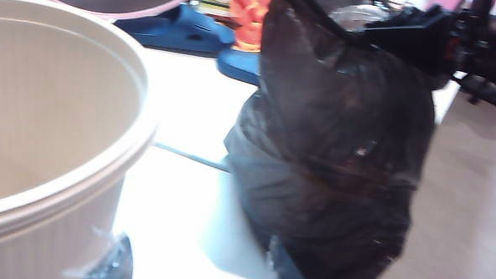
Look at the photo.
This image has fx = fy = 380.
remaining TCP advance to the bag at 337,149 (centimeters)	21
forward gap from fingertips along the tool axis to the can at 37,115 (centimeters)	26
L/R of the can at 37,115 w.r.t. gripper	left
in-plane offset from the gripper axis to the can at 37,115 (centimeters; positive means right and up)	[-19, -12]
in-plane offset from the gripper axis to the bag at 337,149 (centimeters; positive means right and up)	[+10, -12]
